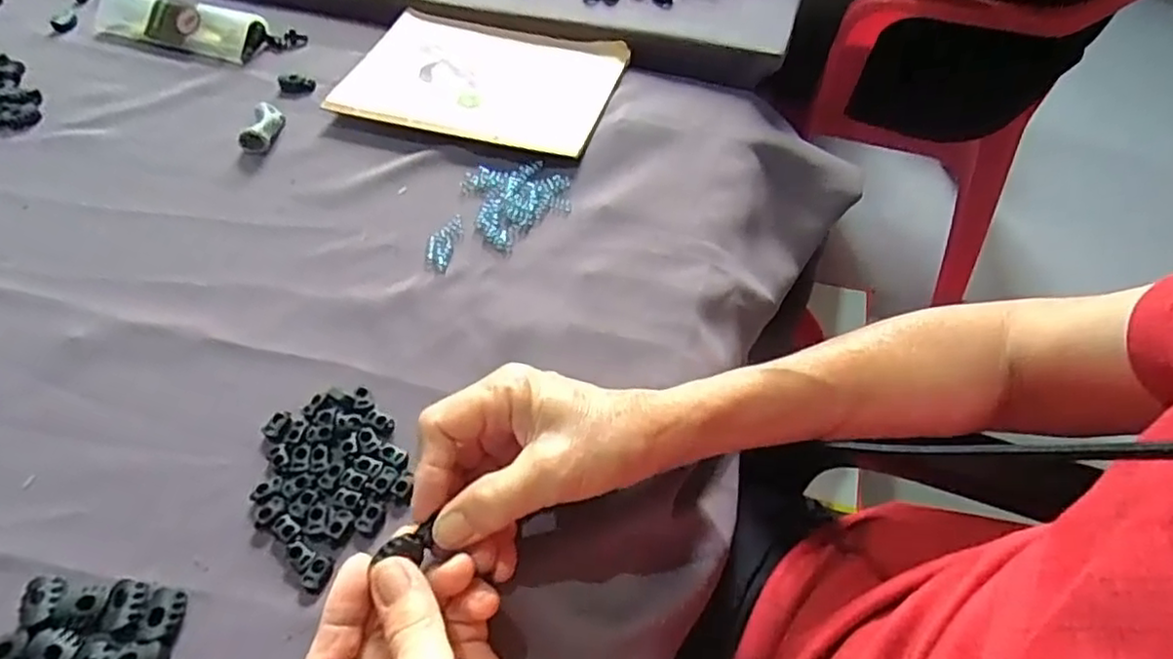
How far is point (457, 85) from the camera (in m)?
0.54
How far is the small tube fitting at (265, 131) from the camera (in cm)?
50.0
